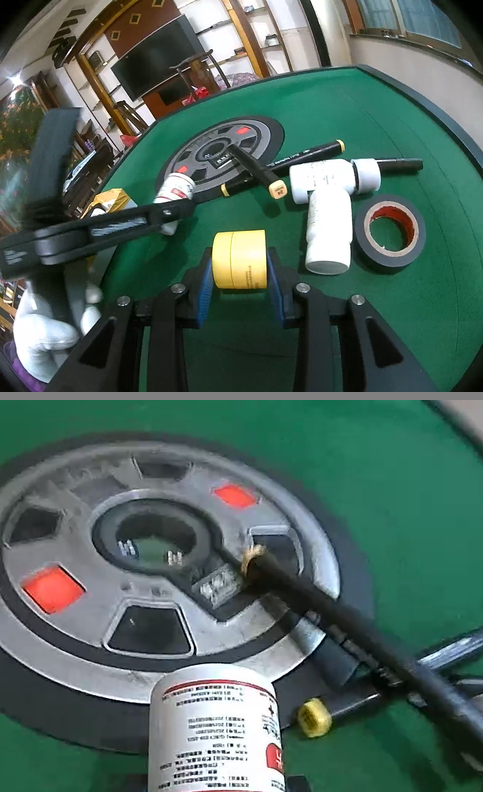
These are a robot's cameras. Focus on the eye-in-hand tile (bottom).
Input: What is the distance between the camera and the round grey control panel near (148, 575)? A rough figure will do.
Output: 21 cm
Input: Find the distance between the white pill bottle near (218, 750) and the camera. A rough figure will do.
Output: 11 cm
Input: Distance of the point at (308, 549) from the lens? A rough figure will do.
Output: 26 cm
Input: Distance of the point at (454, 545) from the lens? A rough figure will do.
Output: 32 cm
Input: How far does the point at (341, 663) lie from the point of view of this shot? A rough figure will do.
Output: 20 cm
